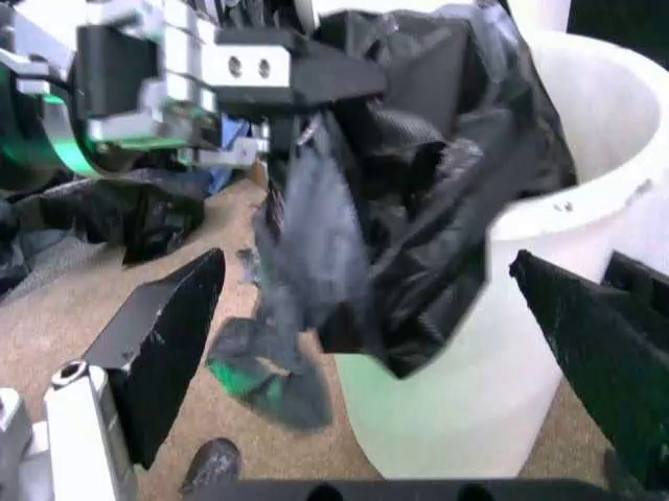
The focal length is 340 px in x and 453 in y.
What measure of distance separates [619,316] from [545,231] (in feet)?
0.26

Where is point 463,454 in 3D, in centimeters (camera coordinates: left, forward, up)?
(-10.2, 26.0, -11.7)

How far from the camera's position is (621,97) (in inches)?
8.81

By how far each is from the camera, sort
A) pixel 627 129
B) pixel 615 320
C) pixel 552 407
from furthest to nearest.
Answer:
pixel 552 407 → pixel 627 129 → pixel 615 320

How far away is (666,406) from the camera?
0.225 ft

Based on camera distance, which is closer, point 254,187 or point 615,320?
point 615,320

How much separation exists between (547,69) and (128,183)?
71.8 centimetres

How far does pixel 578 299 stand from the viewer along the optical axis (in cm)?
9.2

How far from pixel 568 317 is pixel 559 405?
351 millimetres

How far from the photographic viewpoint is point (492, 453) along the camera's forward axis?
26.5 centimetres

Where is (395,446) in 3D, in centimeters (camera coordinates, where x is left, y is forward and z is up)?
(-5.5, 28.7, -12.3)

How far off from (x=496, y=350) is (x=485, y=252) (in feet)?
0.24

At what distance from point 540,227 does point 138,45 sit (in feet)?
0.61

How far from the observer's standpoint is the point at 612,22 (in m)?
0.33

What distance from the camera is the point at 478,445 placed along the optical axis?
25.5cm

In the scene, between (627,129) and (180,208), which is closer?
(627,129)

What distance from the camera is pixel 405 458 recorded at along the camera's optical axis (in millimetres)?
288

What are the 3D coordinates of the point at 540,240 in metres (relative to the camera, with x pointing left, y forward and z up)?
(-0.097, 0.155, 0.004)

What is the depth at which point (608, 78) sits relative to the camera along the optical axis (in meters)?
0.23

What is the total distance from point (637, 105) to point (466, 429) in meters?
0.19

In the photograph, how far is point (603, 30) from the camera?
339 mm

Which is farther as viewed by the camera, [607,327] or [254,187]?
[254,187]

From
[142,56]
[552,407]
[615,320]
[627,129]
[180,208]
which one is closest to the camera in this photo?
[615,320]
